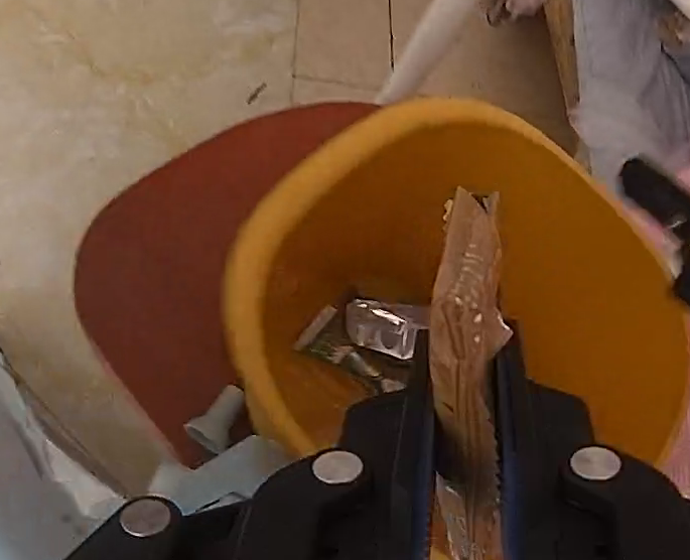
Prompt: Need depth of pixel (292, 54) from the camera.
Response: 105 cm

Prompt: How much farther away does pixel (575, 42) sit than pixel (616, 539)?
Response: 77 cm

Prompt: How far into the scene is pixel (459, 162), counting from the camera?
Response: 35 cm

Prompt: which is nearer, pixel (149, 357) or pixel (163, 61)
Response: pixel (149, 357)

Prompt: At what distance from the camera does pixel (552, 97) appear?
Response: 117 cm

